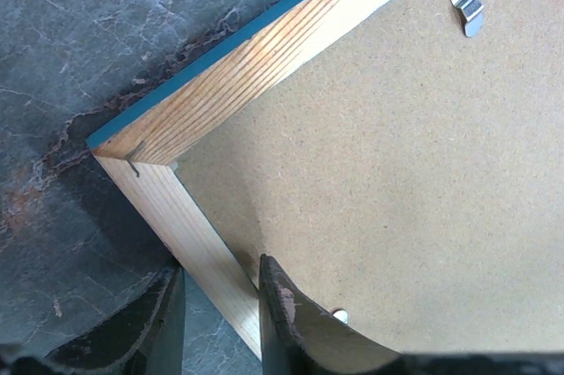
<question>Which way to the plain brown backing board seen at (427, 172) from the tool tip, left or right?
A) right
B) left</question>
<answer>A) right</answer>
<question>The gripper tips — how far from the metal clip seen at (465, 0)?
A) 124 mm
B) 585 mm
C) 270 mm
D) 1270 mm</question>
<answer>A) 124 mm</answer>
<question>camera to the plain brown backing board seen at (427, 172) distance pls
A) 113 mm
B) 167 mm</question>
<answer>B) 167 mm</answer>
